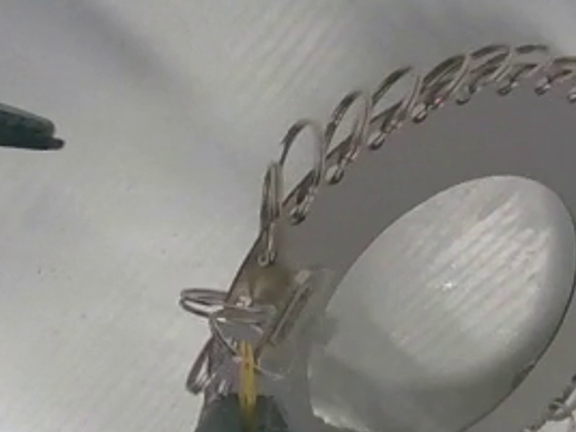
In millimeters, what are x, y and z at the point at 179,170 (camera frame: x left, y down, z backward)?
(35, -14, -268)

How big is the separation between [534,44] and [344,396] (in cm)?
12.2

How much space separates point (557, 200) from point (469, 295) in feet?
0.128

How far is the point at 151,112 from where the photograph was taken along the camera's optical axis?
26.5 centimetres

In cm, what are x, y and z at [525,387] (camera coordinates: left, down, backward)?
(-7.4, 5.4, -26.2)

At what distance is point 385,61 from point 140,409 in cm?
14.1

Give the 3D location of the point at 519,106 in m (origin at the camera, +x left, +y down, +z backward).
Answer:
(-0.056, -0.026, -0.211)

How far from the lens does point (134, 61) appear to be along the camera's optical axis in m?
0.262

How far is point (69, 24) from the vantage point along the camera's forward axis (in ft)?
0.856

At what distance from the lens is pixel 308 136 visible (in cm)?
26.4

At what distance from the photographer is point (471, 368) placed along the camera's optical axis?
0.270 meters

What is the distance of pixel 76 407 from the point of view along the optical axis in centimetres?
28.7

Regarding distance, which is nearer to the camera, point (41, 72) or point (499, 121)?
point (499, 121)

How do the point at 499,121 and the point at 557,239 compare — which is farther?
the point at 557,239

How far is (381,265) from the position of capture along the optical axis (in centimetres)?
26.7

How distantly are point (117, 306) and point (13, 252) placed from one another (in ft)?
0.126

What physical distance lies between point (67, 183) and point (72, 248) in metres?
0.021

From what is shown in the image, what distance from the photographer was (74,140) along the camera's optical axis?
0.268 m

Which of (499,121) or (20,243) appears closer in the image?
(499,121)

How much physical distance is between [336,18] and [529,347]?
0.118m

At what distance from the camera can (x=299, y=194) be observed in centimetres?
18.8
